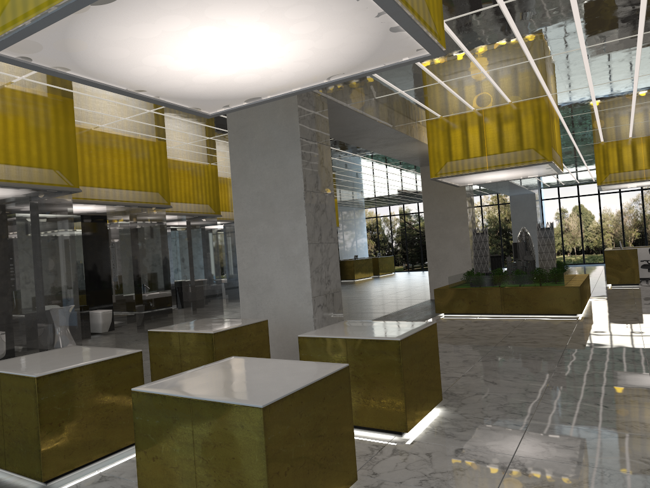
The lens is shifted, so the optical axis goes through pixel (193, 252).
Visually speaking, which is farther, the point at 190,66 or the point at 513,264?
the point at 513,264

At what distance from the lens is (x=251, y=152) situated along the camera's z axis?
10.8 m

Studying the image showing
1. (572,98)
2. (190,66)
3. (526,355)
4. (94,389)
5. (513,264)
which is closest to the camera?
(190,66)

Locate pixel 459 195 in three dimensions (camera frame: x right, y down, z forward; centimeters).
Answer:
(1039, -221, 2110)

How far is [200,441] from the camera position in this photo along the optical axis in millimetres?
4104

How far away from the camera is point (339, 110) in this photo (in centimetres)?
1225

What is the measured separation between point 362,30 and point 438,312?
536 inches

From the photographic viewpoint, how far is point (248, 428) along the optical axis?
12.6ft

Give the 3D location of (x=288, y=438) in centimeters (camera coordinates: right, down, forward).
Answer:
(70, 138, 401)

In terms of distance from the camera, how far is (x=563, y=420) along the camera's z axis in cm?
645

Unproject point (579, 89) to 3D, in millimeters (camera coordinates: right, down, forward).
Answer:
(9872, -4159, 13838)

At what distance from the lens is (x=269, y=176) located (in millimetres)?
10592

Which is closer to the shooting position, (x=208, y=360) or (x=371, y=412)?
(x=371, y=412)

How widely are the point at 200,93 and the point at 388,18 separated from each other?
2.35m

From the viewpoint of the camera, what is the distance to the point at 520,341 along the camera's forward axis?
38.0 feet

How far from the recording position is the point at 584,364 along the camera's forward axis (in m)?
9.15

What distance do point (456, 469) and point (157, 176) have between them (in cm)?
1240

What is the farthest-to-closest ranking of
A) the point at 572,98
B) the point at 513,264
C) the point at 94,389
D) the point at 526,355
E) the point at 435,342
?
the point at 513,264, the point at 572,98, the point at 526,355, the point at 435,342, the point at 94,389

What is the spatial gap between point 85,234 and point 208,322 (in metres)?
9.77

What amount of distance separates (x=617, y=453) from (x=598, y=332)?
818 cm

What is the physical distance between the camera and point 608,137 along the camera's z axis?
21.1 meters

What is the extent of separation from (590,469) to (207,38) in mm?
5307

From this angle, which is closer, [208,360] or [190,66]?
[190,66]
